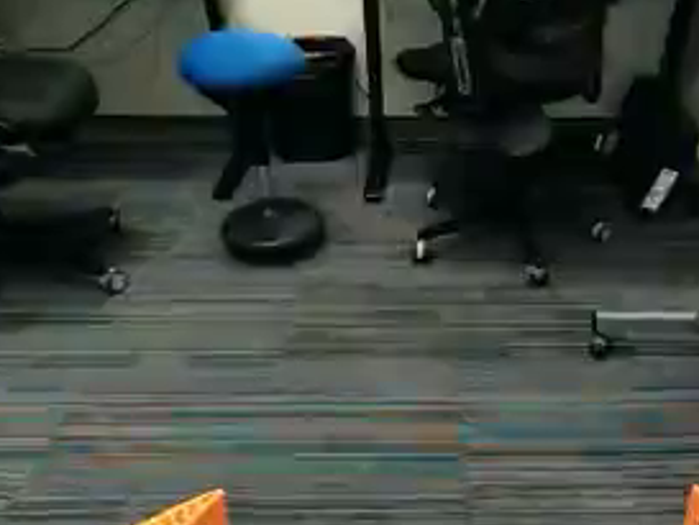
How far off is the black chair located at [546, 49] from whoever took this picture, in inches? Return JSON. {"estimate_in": 63.7}
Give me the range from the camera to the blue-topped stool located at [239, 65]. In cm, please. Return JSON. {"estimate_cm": 168.6}
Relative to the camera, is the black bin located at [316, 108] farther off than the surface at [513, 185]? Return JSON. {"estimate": true}
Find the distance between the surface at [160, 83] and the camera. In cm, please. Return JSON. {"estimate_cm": 280.6}
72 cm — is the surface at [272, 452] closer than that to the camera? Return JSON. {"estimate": false}
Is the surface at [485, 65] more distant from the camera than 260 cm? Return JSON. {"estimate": false}
